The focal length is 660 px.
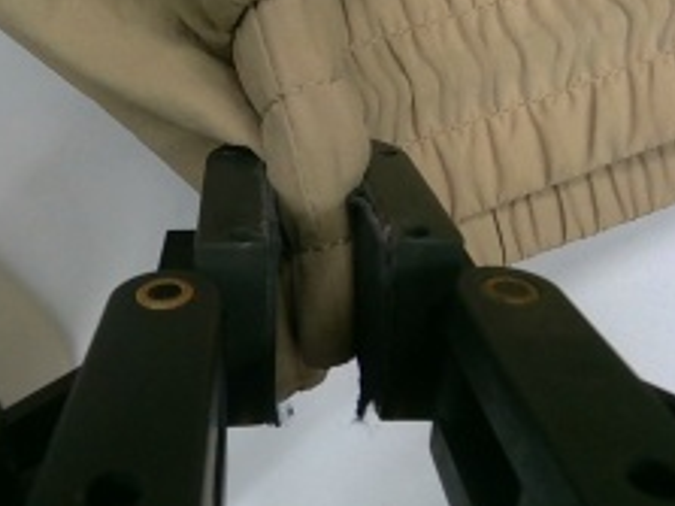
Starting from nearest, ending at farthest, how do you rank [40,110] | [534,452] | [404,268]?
[534,452]
[404,268]
[40,110]

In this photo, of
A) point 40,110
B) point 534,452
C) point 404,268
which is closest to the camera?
point 534,452

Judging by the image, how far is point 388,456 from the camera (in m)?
0.197

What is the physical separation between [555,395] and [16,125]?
0.151 metres

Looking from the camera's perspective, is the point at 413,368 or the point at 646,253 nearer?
the point at 413,368

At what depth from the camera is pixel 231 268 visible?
0.082 metres

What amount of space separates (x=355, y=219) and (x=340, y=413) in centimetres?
10.8

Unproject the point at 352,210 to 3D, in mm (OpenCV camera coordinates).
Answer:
(2, -6, 98)

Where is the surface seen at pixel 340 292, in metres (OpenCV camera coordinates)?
(0.000, 0.006, 0.099)

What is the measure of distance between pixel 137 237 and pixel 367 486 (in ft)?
0.326

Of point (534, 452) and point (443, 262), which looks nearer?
point (534, 452)

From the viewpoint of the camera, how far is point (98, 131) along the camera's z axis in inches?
6.53

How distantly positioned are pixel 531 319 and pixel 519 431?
16 mm

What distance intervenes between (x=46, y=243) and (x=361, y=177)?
10.9 centimetres

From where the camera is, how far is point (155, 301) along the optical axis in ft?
0.249

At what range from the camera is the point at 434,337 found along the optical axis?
0.088m

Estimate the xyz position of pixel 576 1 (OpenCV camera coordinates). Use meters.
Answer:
(0.047, -0.050, 0.133)

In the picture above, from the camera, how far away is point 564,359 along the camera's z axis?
0.229 feet

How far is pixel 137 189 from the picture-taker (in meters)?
0.171

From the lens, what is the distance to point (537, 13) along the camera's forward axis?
0.430ft

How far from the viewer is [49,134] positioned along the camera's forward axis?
165 millimetres
